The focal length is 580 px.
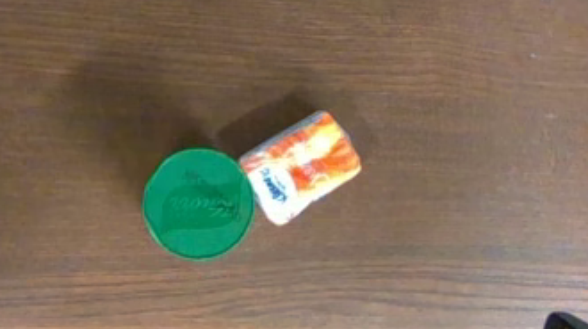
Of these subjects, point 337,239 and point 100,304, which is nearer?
point 100,304

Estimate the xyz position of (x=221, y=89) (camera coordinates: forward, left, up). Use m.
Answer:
(0.424, 0.054, 0.055)

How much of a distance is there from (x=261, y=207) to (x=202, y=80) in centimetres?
10.2

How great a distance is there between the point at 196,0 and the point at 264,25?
0.053 m

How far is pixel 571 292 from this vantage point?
48.2 centimetres

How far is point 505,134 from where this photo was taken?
1.544 feet

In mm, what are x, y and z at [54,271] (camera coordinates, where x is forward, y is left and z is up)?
(399, 169, -75)

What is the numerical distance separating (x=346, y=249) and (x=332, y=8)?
185 millimetres

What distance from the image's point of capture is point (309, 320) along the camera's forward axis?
17.21 inches

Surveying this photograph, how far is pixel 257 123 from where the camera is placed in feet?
1.409

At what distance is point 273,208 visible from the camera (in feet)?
1.335

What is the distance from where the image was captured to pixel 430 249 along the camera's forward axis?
45.7cm

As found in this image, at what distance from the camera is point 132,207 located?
1.346ft

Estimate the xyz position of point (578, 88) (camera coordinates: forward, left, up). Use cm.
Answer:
(48.4, -23.1, 6.3)

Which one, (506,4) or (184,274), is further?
(506,4)

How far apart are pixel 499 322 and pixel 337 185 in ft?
0.583

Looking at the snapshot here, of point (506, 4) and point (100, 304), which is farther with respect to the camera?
point (506, 4)

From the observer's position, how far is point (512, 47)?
0.473m

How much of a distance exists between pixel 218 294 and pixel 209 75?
161 millimetres

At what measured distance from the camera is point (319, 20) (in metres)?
0.440

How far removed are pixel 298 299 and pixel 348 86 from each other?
0.542ft
